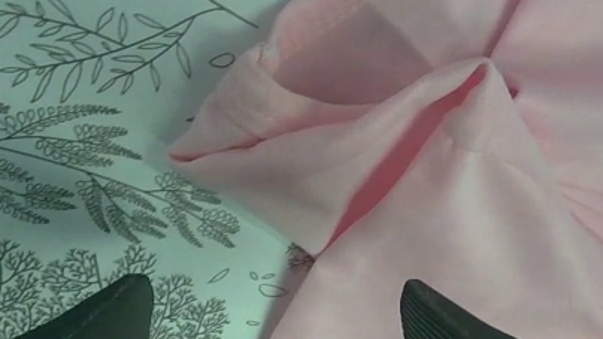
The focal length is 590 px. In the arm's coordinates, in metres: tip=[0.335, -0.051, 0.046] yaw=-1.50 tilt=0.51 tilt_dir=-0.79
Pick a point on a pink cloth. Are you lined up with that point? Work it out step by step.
Pink cloth: at (508, 115)
Going straight down, the gripper lands at: (229, 227)
Offset right in the image ≈ 0.070 m
Offset up in the image ≈ 0.036 m
Image right, in the arm's axes = (cos(yaw), sin(yaw)) = (cos(-1.50), sin(-1.50)) = (0.071, -0.997)
Image up, in the arm's axes = (-sin(yaw), cos(yaw)) = (0.997, 0.071)
Move = offset right * image right + offset up * image up = 0.070 * (0.071, -0.997) + 0.036 * (0.997, 0.071) = (0.041, -0.067) m
Goal = tip + move = (0.335, -0.051) + (0.041, -0.067) = (0.376, -0.118) m
Distance to move = sqrt(0.041^2 + (-0.067)^2) = 0.079 m
Lined up (within 0.02 m)? 0.079 >= 0.02, so no
